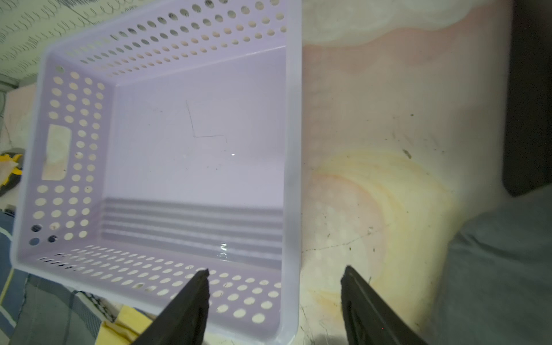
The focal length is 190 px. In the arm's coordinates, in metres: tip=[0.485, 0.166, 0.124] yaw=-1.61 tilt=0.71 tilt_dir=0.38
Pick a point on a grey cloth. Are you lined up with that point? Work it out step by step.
Grey cloth: at (493, 302)
Spot straight below the gripper: (286, 266)
Offset right in the image ~ 0.125 m
Offset up in the image ~ -0.025 m
Image right, in the arm's axes = (cos(yaw), sin(yaw)) = (cos(-1.61), sin(-1.61)) = (-0.039, -0.999)
Image up, in the arm's axes = (-sin(yaw), cos(yaw)) = (0.999, -0.039)
Move = offset right * image right + offset up * image up = 0.125 * (-0.039, -0.999) + (-0.025) * (0.999, -0.039) = (-0.030, -0.124) m
Target = tip + move = (0.485, 0.166) + (-0.030, -0.124) = (0.455, 0.042) m
Length of the move = sqrt((-0.030)**2 + (-0.124)**2) = 0.128 m
Lined up (within 0.02 m)? 0.128 >= 0.02, so no
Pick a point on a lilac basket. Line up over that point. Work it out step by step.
Lilac basket: at (169, 91)
Spot straight below the gripper: (286, 266)
Offset right in the image ~ -0.189 m
Offset up in the image ~ 0.180 m
Image right, in the arm's axes = (cos(yaw), sin(yaw)) = (cos(-1.61), sin(-1.61)) = (-0.039, -0.999)
Image up, in the arm's axes = (-sin(yaw), cos(yaw)) = (0.999, -0.039)
Move = offset right * image right + offset up * image up = -0.189 * (-0.039, -0.999) + 0.180 * (0.999, -0.039) = (0.187, 0.182) m
Target = tip + move = (0.485, 0.166) + (0.187, 0.182) = (0.672, 0.348) m
Length of the move = sqrt(0.187**2 + 0.182**2) = 0.261 m
Already lined up (within 0.02 m)? 0.261 >= 0.02, so no
